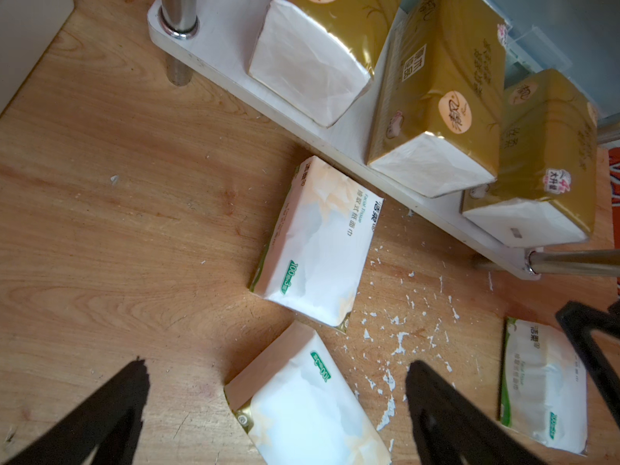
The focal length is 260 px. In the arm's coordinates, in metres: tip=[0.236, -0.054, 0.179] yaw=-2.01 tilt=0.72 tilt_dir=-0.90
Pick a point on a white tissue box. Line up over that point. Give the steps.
White tissue box: pixel (296, 407)
Where the gripper would land: (210, 310)
Gap right in the image ≈ 0.063 m
Gap up in the image ≈ -0.068 m
Image right, in the arm's axes = (cos(yaw), sin(yaw)) = (cos(-2.01), sin(-2.01)) = (-0.425, -0.905)
Image up, in the arm's axes = (-sin(yaw), cos(yaw)) = (0.905, -0.425)
Move = gap right × image right + gap up × image up = 0.063 × (-0.425, -0.905) + (-0.068) × (0.905, -0.425) = (-0.088, -0.028) m
New position = tip + move = (0.236, -0.054) + (-0.088, -0.028) = (0.148, -0.082) m
Length of the move = √((-0.088)² + (-0.028)²) = 0.092 m
Lined up to begin with (within 0.02 m)? 0.092 ≥ 0.02, so no
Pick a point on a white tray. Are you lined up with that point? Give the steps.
White tray: pixel (216, 54)
Where the gripper would land: (210, 310)
Gap right in the image ≈ -0.011 m (measured parallel to the ground, though from here the point appears right of the landing spot)
Gap up in the image ≈ 0.198 m
Image right, in the arm's axes = (cos(yaw), sin(yaw)) = (cos(-2.01), sin(-2.01)) = (-0.425, -0.905)
Image up, in the arm's axes = (-sin(yaw), cos(yaw)) = (0.905, -0.425)
Move = gap right × image right + gap up × image up = -0.011 × (-0.425, -0.905) + 0.198 × (0.905, -0.425) = (0.184, -0.074) m
New position = tip + move = (0.236, -0.054) + (0.184, -0.074) = (0.420, -0.128) m
Length of the move = √(0.184² + (-0.074)²) = 0.198 m
Lined up (within 0.02 m)? 0.198 ≥ 0.02, so no
